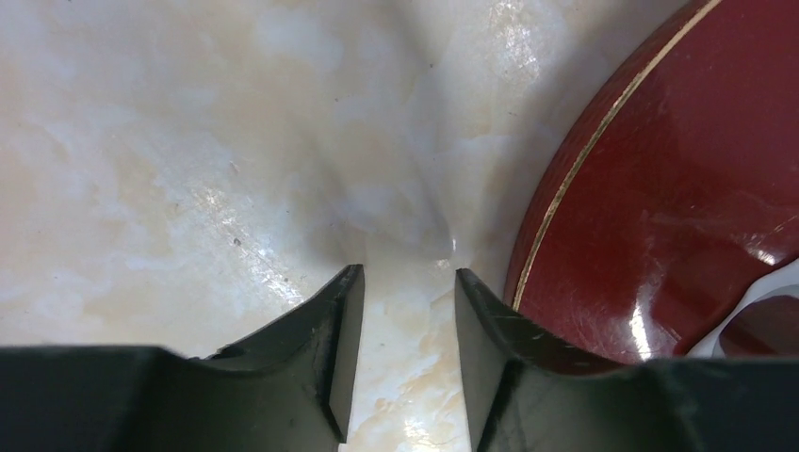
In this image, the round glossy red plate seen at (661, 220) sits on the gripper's right.
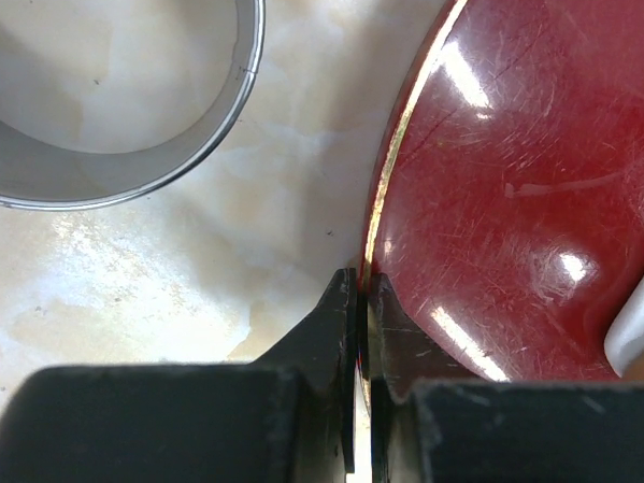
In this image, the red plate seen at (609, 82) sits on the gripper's right.
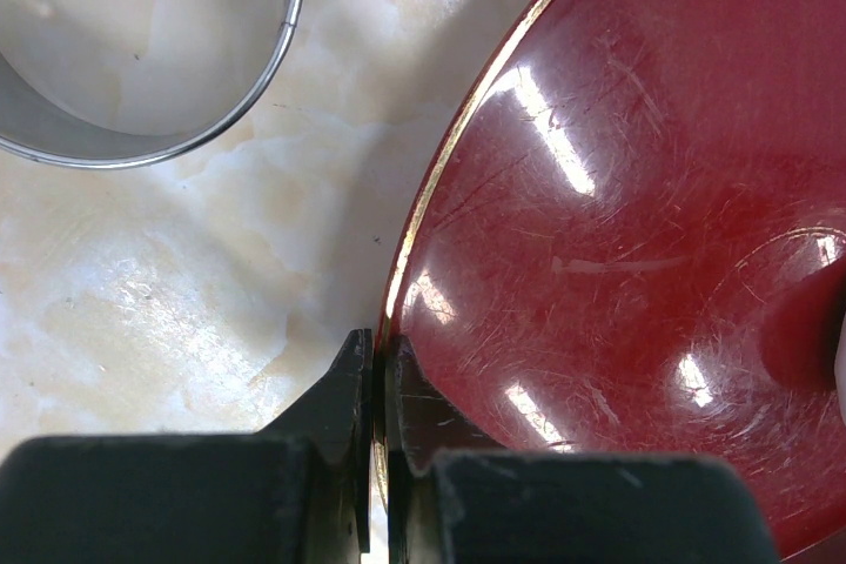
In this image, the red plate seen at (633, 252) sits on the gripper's right.
